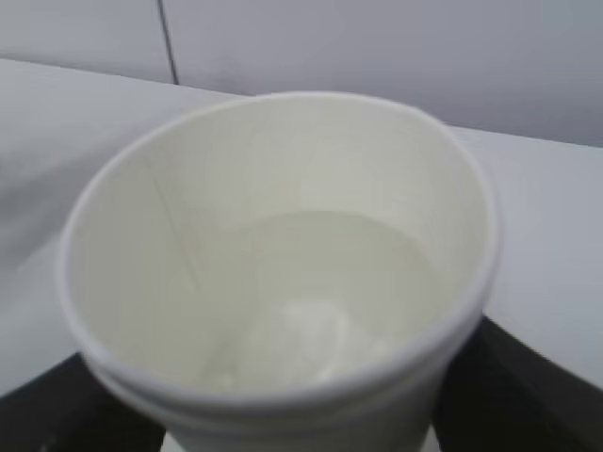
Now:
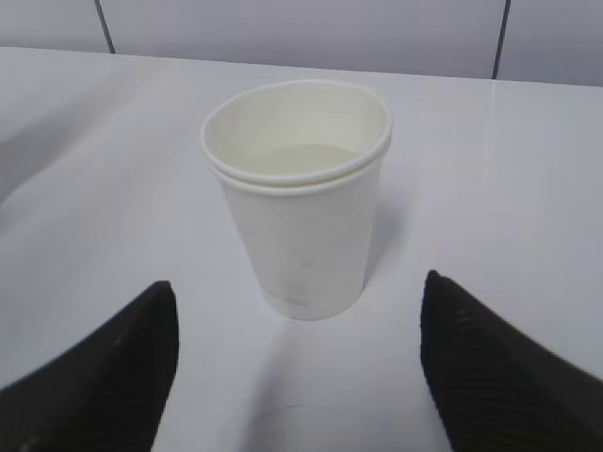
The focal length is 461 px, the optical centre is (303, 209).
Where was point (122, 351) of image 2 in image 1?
on the gripper
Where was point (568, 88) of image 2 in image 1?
out of view
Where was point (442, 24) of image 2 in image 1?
[583, 72]
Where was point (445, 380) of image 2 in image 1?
on the gripper
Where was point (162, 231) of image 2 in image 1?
hidden
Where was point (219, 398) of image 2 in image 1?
out of view
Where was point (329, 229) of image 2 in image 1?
out of view
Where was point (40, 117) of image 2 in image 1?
[76, 158]
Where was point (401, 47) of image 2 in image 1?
[521, 97]
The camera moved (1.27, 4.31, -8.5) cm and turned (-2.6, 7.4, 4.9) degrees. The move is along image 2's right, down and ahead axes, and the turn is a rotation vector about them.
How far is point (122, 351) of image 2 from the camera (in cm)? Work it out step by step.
In image 1: it moves with the camera, so can't triangulate
Depth ≈ 8.8 cm
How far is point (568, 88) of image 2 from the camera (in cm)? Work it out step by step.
In image 1: out of view, so can't triangulate
Depth ≈ 36.5 cm
